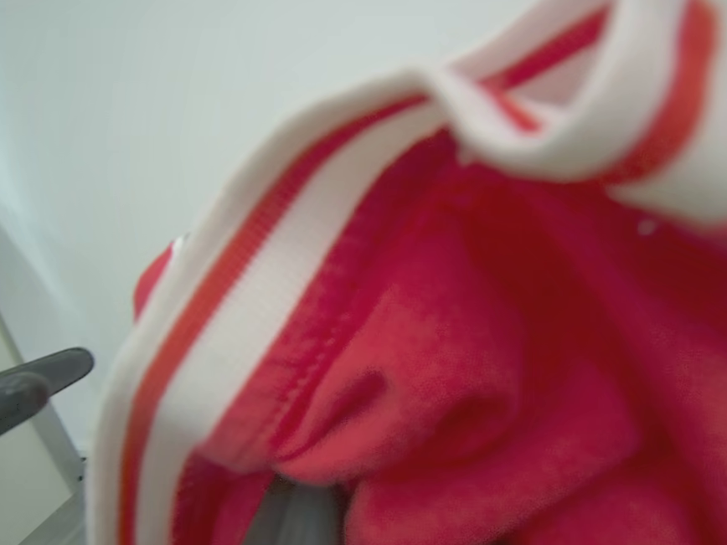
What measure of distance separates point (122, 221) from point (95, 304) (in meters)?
0.215

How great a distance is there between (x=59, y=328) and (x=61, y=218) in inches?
10.51

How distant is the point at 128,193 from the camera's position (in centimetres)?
78.9

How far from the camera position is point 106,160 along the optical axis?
779 mm

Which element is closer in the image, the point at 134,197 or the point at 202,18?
the point at 202,18

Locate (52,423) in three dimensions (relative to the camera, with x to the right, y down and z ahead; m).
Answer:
(-0.616, 0.298, 0.795)

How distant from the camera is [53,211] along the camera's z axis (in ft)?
2.568

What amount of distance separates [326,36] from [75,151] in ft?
1.759

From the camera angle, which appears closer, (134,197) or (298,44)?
(298,44)

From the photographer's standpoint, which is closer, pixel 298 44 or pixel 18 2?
pixel 298 44

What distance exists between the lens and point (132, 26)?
0.679m

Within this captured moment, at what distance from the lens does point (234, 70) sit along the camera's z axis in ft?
2.134

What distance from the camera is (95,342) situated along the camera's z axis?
909 mm

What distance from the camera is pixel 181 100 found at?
696 millimetres

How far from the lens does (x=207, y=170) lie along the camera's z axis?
71.8cm

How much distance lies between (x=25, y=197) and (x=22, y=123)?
0.521 ft

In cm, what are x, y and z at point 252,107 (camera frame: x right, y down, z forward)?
(-17.1, -25.3, 66.0)

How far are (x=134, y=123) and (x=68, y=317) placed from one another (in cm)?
47.5

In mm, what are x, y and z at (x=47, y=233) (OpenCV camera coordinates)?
(-579, -71, 768)

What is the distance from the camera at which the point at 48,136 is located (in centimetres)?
80.3

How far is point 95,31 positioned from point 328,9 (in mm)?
412
